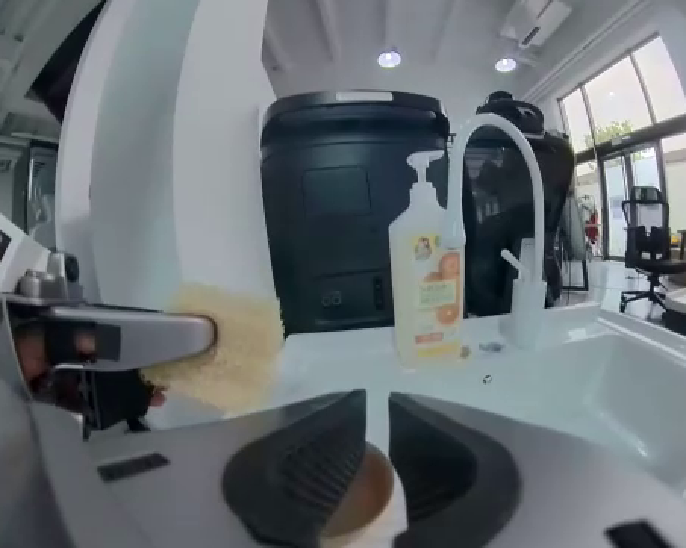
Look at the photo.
Q1. How much more distant from the viewpoint is point column 391, row 315 than point column 444, row 330?
A1. Around 252 mm.

Q2. Work out which of point column 259, row 214 and point column 414, row 383 is closer to the camera.
A2. Point column 414, row 383.

Q3. Compared with point column 312, row 194, is point column 243, row 97 farther from the camera?
A3. No.

Q4. Tell me how far it is between point column 243, row 97 and point column 414, row 383.
A4. Around 595 mm.

